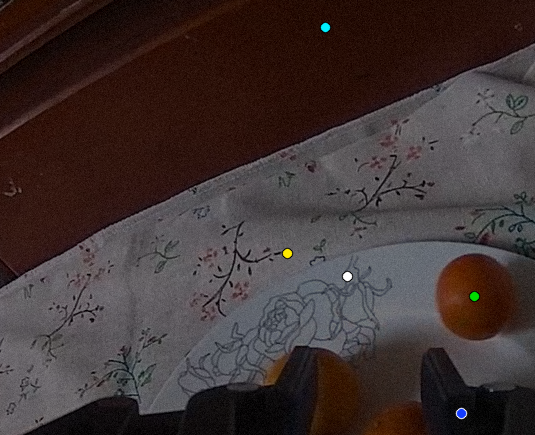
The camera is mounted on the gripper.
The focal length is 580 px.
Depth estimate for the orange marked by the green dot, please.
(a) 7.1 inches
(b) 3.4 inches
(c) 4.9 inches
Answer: a
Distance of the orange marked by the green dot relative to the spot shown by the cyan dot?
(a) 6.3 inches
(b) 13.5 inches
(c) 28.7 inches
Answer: a
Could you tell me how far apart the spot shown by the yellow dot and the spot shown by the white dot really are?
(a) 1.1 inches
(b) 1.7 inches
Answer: b
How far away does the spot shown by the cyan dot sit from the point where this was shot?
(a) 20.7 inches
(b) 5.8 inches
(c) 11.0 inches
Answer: c
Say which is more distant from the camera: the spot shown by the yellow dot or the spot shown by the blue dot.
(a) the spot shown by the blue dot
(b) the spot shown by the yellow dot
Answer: b
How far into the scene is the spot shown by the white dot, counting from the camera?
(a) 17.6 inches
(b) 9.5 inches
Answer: b
